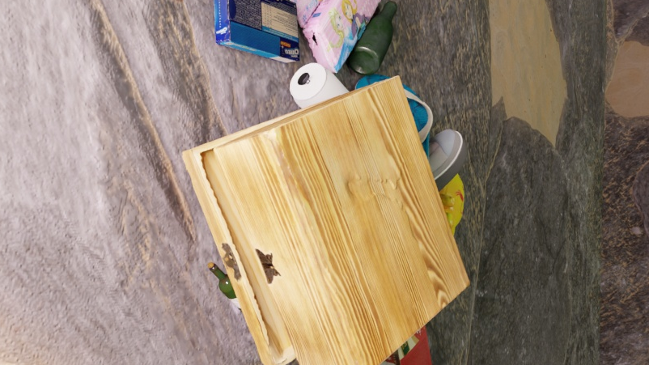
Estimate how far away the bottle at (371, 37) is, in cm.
121.2
